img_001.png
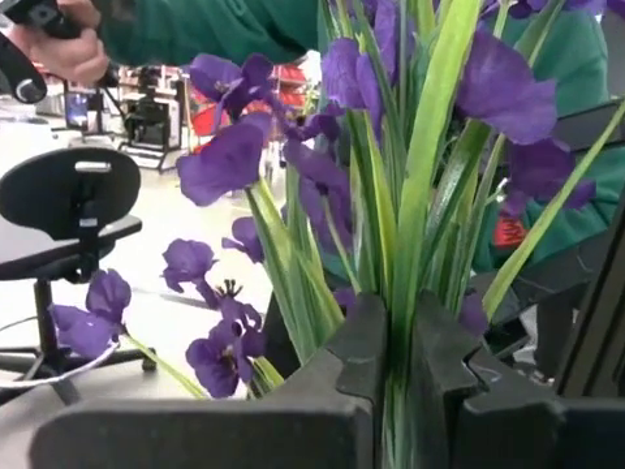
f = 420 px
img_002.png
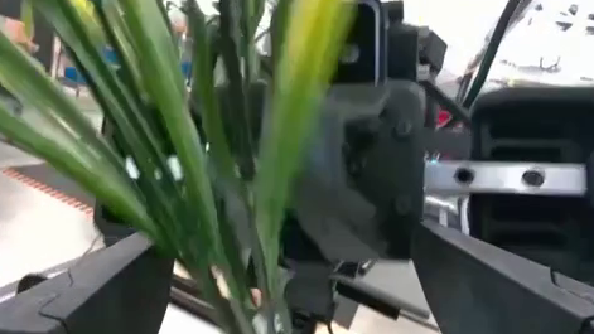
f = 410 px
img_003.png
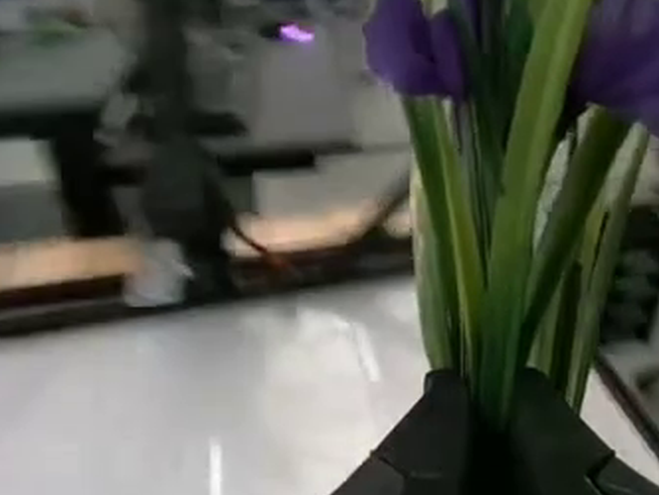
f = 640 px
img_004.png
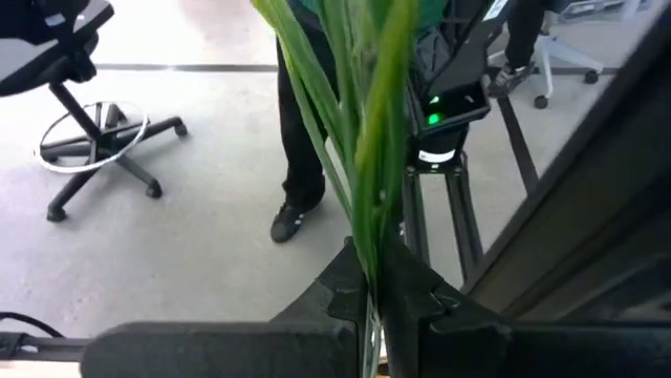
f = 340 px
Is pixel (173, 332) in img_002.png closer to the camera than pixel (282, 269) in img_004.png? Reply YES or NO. YES
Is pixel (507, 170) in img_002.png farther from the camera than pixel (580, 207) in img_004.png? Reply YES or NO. YES
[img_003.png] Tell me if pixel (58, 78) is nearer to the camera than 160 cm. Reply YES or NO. YES
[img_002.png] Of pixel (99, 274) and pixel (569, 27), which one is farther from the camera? pixel (569, 27)
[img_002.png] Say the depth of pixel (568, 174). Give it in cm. 13.6 cm
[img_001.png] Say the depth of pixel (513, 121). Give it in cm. 9.5 cm
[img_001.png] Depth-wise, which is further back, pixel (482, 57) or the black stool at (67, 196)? the black stool at (67, 196)
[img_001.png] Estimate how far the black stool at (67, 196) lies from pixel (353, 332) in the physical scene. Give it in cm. 139.6 cm
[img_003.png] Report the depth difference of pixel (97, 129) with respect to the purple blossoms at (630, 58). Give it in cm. 81.4 cm
